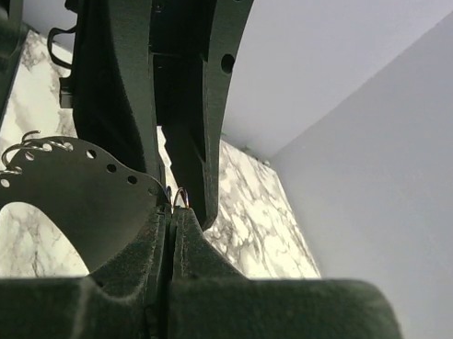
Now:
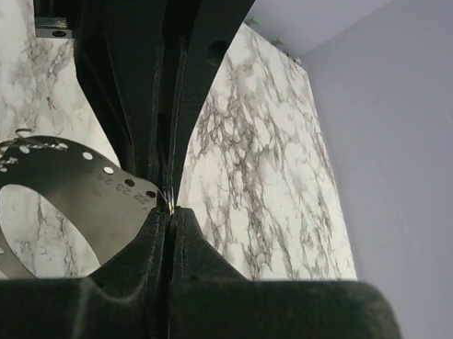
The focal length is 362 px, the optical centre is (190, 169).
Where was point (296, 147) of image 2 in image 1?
[275, 239]
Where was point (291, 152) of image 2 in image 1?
[270, 244]
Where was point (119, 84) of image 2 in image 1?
moved
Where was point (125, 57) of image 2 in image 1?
moved
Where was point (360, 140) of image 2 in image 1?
[333, 227]
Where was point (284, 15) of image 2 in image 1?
[248, 126]
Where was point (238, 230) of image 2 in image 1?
hidden
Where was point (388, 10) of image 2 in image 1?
[334, 115]
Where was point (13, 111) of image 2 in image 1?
[18, 222]
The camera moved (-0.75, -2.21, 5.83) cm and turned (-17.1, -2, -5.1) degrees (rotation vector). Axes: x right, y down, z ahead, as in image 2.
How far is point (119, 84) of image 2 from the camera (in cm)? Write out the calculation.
Same point in image 1: it moved, so can't triangulate
Depth by eye: about 12.6 cm
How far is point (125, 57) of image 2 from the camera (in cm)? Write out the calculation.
Same point in image 1: it moved, so can't triangulate
Depth by eye: about 12.0 cm
